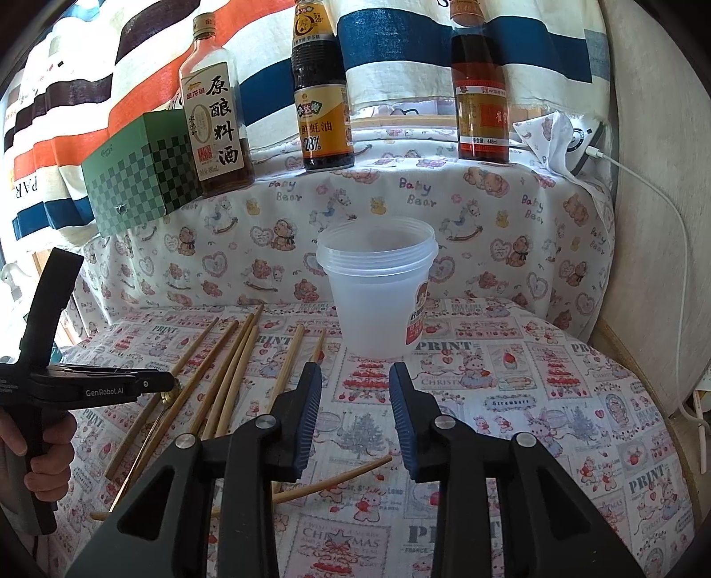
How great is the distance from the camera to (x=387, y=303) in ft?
0.660

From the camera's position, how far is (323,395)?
20.8 centimetres

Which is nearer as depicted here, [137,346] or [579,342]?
[579,342]

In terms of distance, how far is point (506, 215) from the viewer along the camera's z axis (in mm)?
243

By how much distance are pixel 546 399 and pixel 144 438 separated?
342 millimetres

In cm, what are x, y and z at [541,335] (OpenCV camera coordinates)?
(19.3, 3.7, 23.6)

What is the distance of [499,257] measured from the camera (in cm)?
26.9

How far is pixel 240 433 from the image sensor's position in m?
0.068

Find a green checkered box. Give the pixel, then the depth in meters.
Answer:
(142, 178), 0.223 meters

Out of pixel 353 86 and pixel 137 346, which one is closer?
pixel 353 86

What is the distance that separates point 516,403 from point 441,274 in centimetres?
16.2

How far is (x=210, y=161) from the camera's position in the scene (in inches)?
9.89

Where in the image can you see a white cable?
(668, 198)

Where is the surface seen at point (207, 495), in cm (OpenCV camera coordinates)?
(-4.2, 5.5, 5.4)

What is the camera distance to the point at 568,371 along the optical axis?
190 millimetres

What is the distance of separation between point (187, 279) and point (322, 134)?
0.818 feet

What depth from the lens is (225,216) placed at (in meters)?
0.274

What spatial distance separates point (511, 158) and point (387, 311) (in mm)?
278
